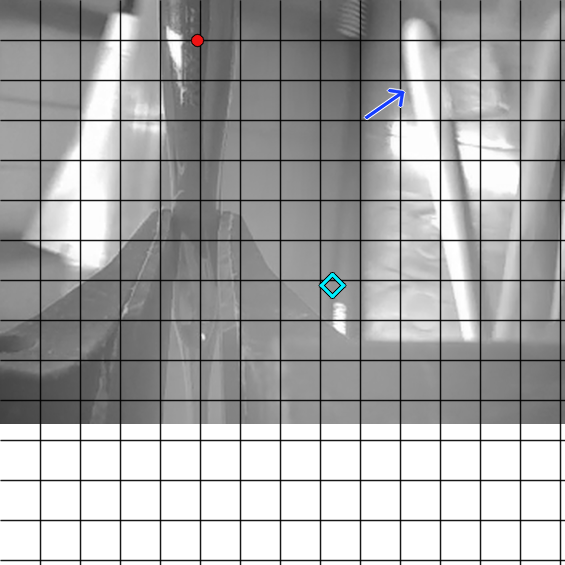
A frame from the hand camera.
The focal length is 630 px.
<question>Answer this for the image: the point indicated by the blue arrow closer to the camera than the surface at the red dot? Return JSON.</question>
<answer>{"estimate": false}</answer>
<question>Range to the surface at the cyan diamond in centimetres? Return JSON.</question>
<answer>{"estimate_cm": 30.6}</answer>
